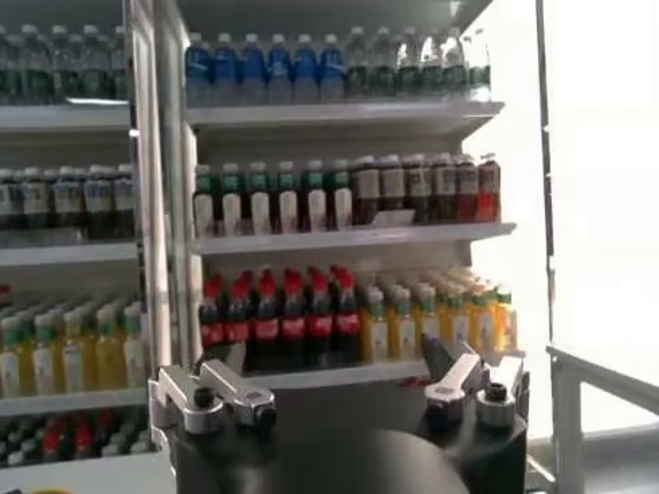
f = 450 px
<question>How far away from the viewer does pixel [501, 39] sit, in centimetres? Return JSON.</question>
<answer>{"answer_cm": 176.0}</answer>
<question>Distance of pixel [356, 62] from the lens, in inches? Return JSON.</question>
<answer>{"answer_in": 48.6}</answer>
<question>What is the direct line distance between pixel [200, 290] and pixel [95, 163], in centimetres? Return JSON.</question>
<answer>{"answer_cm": 58.4}</answer>
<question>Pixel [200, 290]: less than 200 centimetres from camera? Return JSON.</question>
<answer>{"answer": true}</answer>
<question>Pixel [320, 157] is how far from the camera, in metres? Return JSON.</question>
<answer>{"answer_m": 1.492}</answer>
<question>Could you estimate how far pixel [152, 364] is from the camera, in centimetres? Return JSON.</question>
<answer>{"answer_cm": 98.3}</answer>
